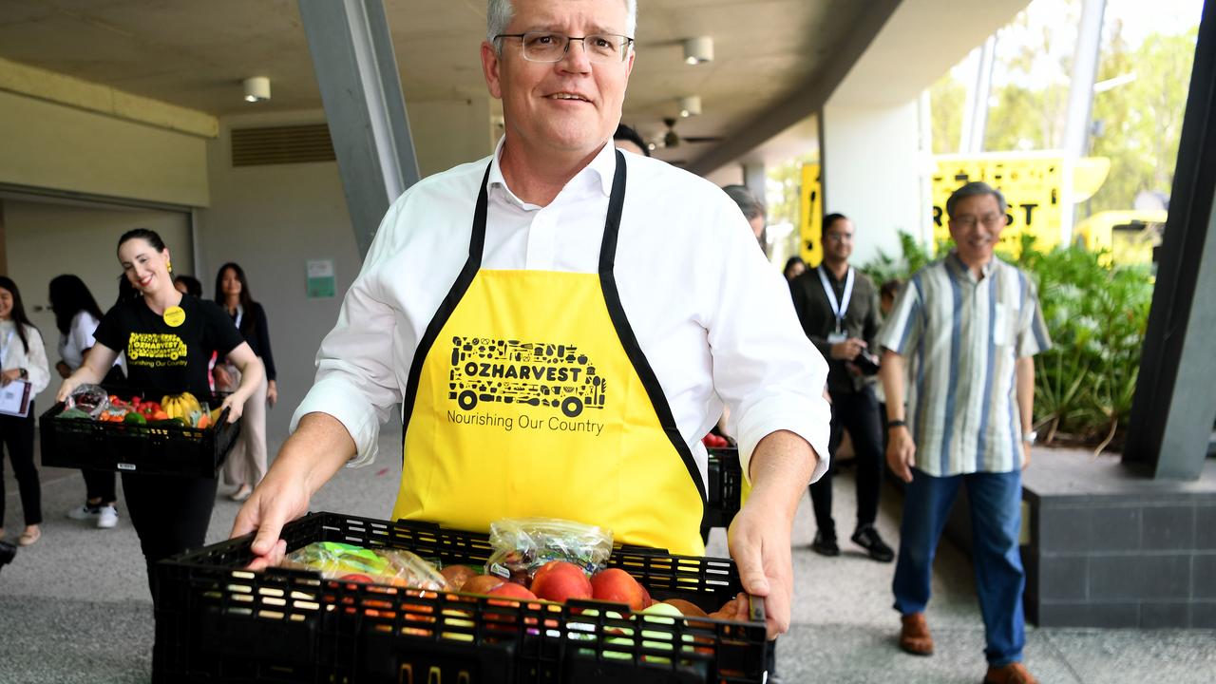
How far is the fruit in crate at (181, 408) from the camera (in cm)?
401.6
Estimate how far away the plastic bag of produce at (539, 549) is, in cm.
143.0
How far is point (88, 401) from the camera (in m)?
3.930
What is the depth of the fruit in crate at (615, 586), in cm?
131.2
